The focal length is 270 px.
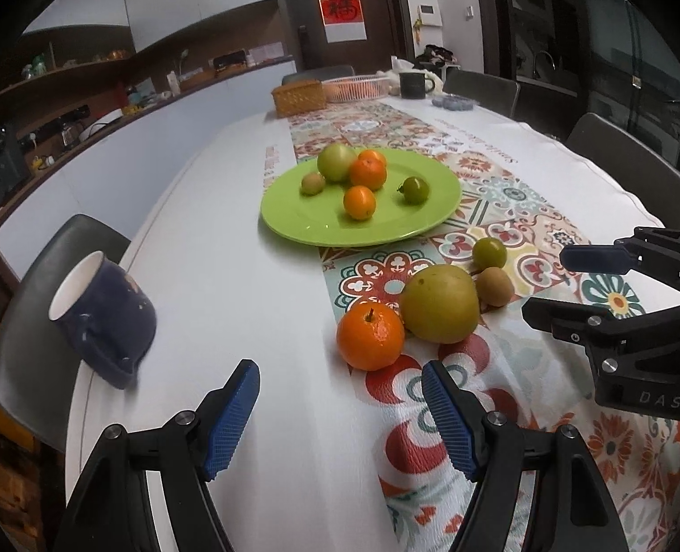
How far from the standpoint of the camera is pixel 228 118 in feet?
5.078

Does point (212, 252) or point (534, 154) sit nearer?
point (212, 252)

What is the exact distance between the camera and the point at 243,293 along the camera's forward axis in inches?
8.97

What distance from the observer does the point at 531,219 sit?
0.244 metres

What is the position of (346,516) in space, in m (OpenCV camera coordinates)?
(0.003, 0.125, 0.102)

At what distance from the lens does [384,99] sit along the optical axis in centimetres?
76.7

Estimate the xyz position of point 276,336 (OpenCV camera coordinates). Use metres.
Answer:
(-0.046, 0.044, 0.191)

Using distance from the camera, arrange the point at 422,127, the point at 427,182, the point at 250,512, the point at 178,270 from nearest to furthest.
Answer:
the point at 250,512 → the point at 178,270 → the point at 427,182 → the point at 422,127

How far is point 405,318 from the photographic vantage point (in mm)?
158

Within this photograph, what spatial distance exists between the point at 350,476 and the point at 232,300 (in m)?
0.169

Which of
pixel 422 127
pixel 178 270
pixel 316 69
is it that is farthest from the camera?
pixel 316 69

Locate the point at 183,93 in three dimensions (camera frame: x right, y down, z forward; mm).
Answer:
(-1056, -1265, 1323)

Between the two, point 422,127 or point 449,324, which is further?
point 422,127

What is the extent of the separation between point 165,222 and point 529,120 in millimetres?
2413

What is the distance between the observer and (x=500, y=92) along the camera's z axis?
592 mm

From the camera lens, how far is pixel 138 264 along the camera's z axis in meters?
0.303

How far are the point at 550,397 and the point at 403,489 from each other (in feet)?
0.354

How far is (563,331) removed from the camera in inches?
3.83

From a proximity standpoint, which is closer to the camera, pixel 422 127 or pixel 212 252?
pixel 212 252

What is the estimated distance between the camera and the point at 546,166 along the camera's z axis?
340 millimetres

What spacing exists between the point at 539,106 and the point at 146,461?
258.8 cm

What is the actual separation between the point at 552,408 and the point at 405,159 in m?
0.324
